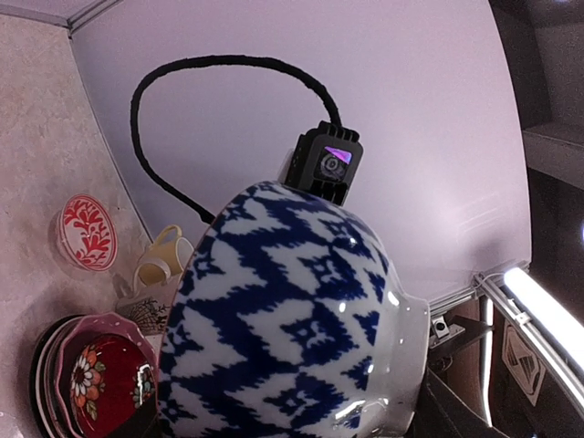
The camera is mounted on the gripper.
Question: Compute the depth of the point at <255, 202> in camera coordinates. I need it in cm. Use a full sentence.
Answer: From the lens, the point at <255, 202> is about 7.7 centimeters away.

Question: quick q: the point at <198, 69> under 140 centimeters from the cam?
Answer: yes

Question: Which is further off, the point at <57, 303> or the point at <480, 186>? Use a full sentence.
Answer: Of the two, the point at <57, 303> and the point at <480, 186>, the farther is the point at <480, 186>.

Question: Please tell me whether the point at <525, 356> or the point at <261, 255> is farther from the camera. Use a full sentence.
Answer: Looking at the point at <525, 356> and the point at <261, 255>, the one further back is the point at <525, 356>.

Question: Tell me if the point at <151, 404> is nearer to the camera than 3 centimeters.
Answer: no

Question: Find the real distance, not the image one, between the point at <480, 186> and the point at <57, 303>. I need it in cm. Use a full sentence.
Answer: From the point at <480, 186> to the point at <57, 303> it is 88.9 centimeters.

